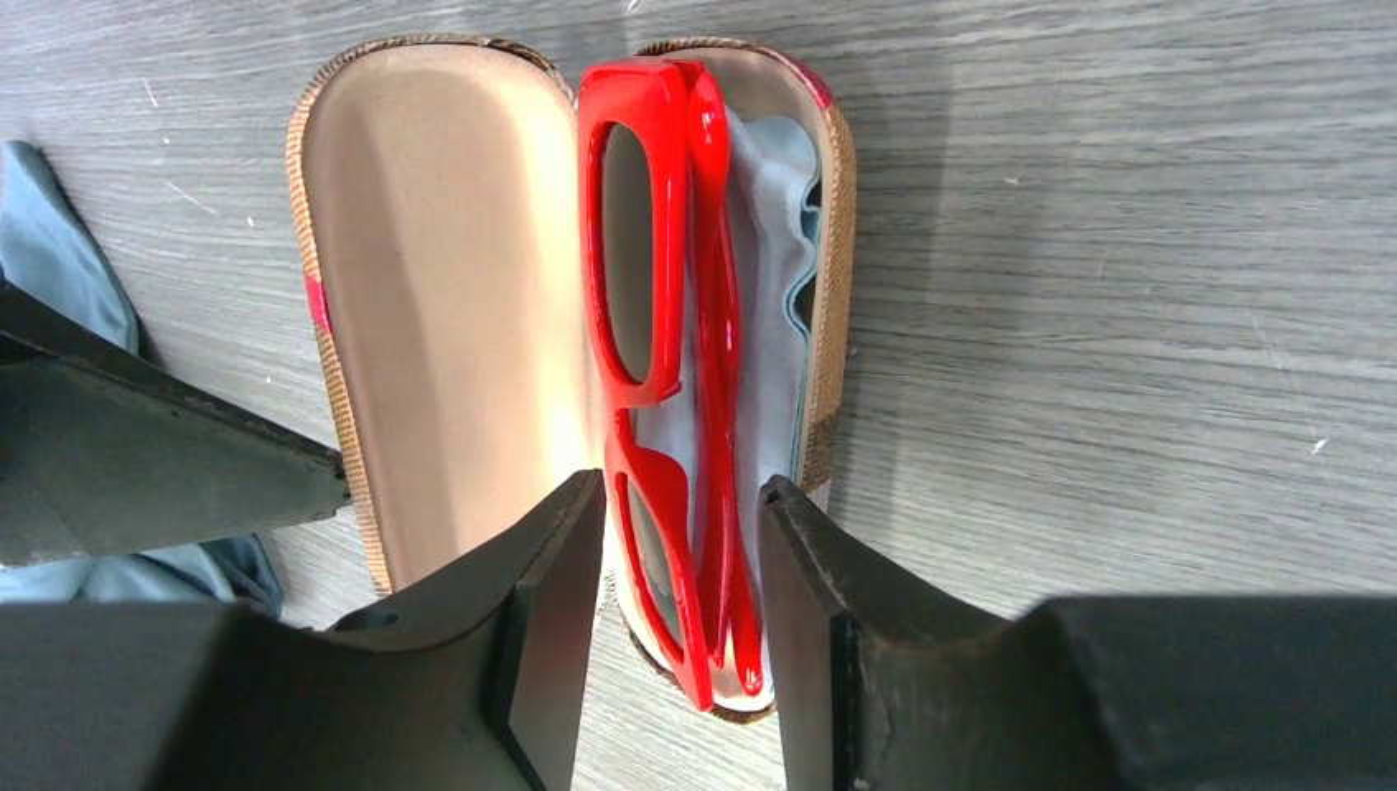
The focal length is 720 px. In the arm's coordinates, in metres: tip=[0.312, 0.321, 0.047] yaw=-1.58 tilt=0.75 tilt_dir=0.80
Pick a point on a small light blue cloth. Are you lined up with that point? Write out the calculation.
Small light blue cloth: at (55, 264)
Spot straight below the gripper: (675, 490)
Offset right in the image ≈ -0.409 m
Offset up in the image ≈ 0.000 m
Image right, in the arm's axes = (cos(yaw), sin(yaw)) = (cos(-1.58), sin(-1.58)) = (-0.009, -1.000)
Image up, in the arm's axes = (-sin(yaw), cos(yaw)) = (1.000, -0.009)
Move = offset right · image right + offset up · image up = -0.409 · (-0.009, -1.000) + 0.000 · (1.000, -0.009) = (0.004, 0.409) m
Target = tip + move = (0.312, 0.321) + (0.004, 0.409) = (0.316, 0.730) m
Length of the move = √(0.004² + 0.409²) = 0.409 m
Lined up (within 0.02 m)? 0.409 ≥ 0.02, so no
